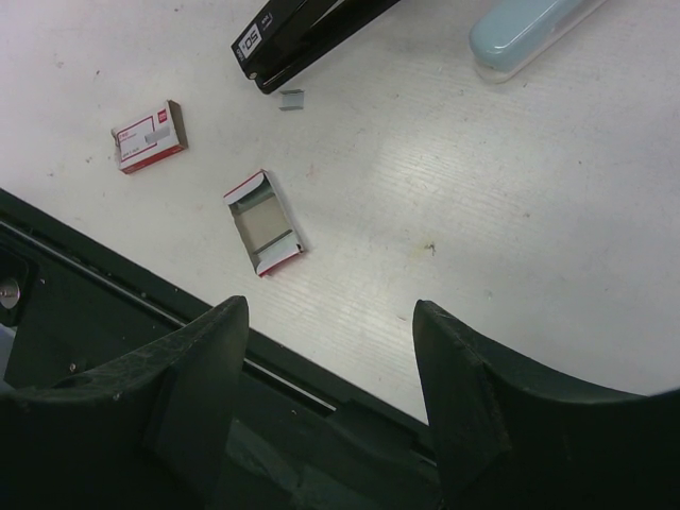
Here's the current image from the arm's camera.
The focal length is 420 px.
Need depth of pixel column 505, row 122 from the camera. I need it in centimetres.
It's roughly 25.7 centimetres from the lens.
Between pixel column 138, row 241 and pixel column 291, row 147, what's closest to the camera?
Pixel column 291, row 147 is in front.
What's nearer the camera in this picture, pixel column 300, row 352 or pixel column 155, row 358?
Going with pixel column 155, row 358.
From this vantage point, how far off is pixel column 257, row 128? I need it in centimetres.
Looks like 31.9 centimetres.
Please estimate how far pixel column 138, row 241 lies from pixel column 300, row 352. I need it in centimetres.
Roughly 17.6 centimetres.
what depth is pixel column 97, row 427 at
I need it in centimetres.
Roughly 5.5 centimetres.
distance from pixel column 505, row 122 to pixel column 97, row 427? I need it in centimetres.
I get 26.4 centimetres.
